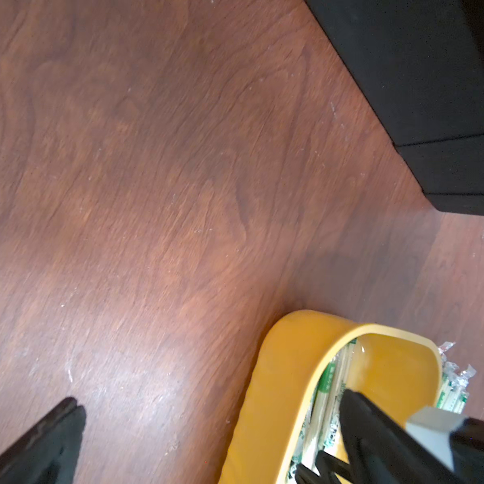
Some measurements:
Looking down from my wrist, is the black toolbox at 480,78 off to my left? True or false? false
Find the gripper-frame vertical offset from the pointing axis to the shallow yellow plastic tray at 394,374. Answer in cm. You'd move 13.6cm down.
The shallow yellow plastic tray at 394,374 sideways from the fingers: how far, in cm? My estimate is 17.4cm right.
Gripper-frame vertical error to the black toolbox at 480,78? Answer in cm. The gripper should go 9.9cm up.
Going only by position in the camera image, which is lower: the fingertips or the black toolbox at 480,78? In the camera image, the fingertips appear lower than the black toolbox at 480,78.
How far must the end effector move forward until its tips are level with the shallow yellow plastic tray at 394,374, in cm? About 12.1cm.
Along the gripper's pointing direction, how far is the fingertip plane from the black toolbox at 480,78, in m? 0.123m along the approach axis.
